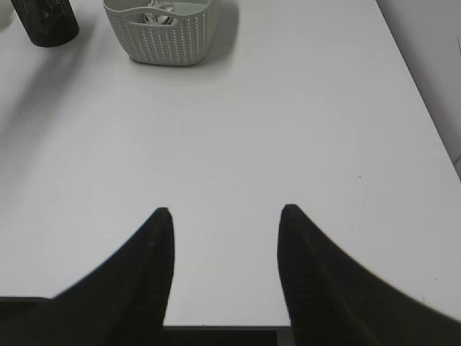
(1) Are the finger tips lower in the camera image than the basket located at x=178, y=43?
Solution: Yes.
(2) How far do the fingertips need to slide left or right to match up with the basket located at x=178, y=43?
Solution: I'd say 0.06 m left.
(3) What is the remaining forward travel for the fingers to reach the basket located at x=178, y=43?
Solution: About 0.41 m.
